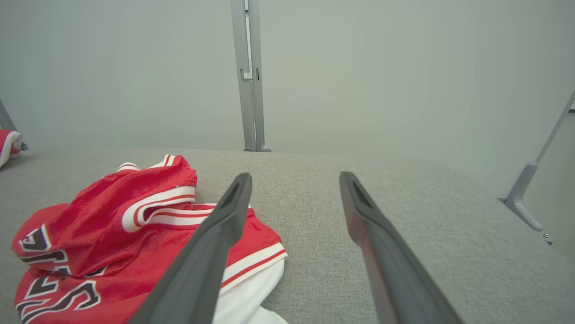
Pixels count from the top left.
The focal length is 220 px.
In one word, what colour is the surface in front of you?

Grey

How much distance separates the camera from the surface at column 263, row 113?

750 mm

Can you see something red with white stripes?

Yes, there is something red with white stripes on the left.

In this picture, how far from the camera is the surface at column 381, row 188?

353 mm

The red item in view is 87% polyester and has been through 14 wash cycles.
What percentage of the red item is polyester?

The red item is 87% polyester.

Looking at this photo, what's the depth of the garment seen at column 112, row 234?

182 mm

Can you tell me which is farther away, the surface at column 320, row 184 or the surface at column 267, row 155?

The surface at column 267, row 155

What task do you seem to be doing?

Picking up or sorting clothes

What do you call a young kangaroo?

A joey

